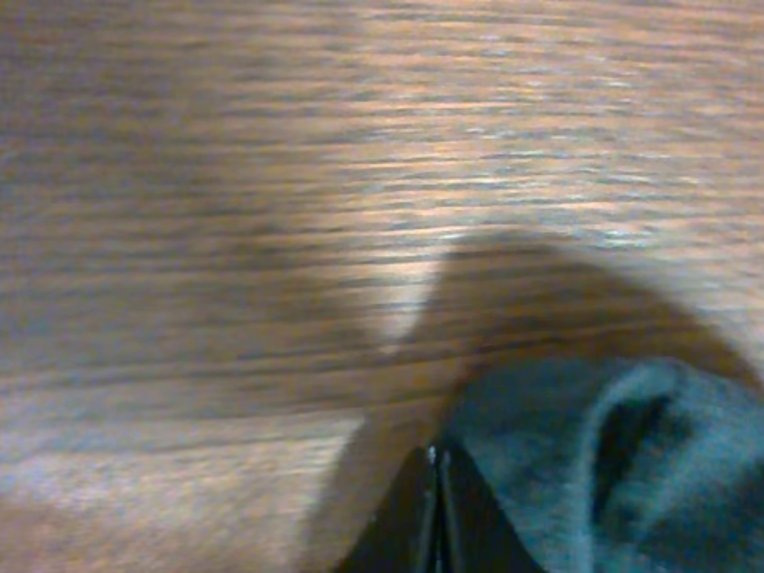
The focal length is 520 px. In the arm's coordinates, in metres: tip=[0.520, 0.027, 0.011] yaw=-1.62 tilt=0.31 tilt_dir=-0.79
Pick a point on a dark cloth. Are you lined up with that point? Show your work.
Dark cloth: pixel (654, 470)
Spot straight below the gripper: (419, 433)
Error right in the picture ≈ 0.041 m
Error up in the picture ≈ -0.001 m
Picture right, in the arm's axes = (cos(yaw), sin(yaw)) = (cos(-1.62), sin(-1.62)) = (-0.049, -0.999)
Picture up, in the arm's axes = (-sin(yaw), cos(yaw)) = (0.999, -0.049)
Move = error right × picture right + error up × picture up = 0.041 × (-0.049, -0.999) + (-0.001) × (0.999, -0.049) = (-0.003, -0.041) m
Goal = tip + move = (0.520, 0.027) + (-0.003, -0.041) = (0.517, -0.014) m
Length of the move = √((-0.003)² + (-0.041)²) = 0.041 m
Lined up (within 0.02 m)? 0.041 ≥ 0.02, so no
